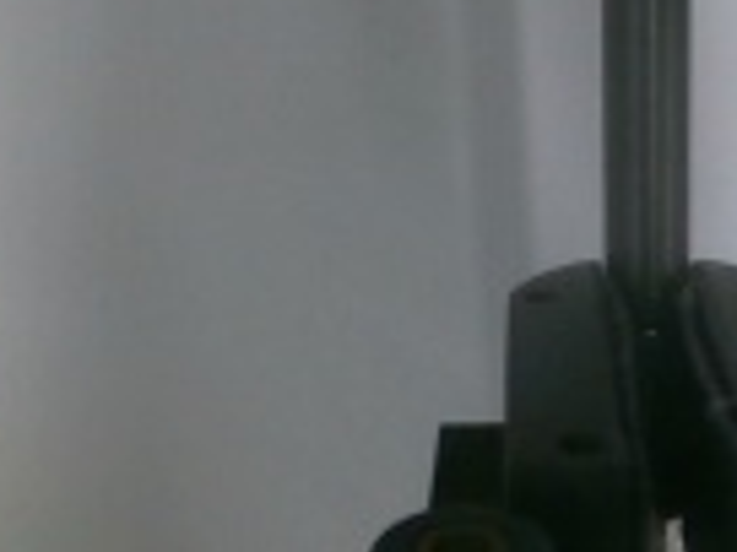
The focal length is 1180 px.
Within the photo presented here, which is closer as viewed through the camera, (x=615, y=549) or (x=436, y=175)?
(x=615, y=549)

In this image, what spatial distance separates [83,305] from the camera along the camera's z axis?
179 mm

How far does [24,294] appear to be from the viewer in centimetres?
18.1

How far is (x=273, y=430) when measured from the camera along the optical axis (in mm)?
173

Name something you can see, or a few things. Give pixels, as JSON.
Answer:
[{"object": "rod", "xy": [642, 51]}]

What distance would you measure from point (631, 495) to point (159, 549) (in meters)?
0.115

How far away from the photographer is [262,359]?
174mm

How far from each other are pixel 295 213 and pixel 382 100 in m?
0.021

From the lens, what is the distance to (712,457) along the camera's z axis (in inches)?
3.14

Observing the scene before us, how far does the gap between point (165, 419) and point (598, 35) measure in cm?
8.3

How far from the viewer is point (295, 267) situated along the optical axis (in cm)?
17.3

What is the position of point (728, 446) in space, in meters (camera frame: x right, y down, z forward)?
(0.024, 0.012, 0.077)

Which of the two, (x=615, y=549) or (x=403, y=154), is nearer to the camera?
(x=615, y=549)

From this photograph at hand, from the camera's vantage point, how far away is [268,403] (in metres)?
0.173

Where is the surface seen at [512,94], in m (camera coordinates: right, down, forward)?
(0.021, -0.026, 0.167)

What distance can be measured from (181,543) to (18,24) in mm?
79

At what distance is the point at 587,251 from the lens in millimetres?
164

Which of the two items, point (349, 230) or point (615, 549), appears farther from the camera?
point (349, 230)
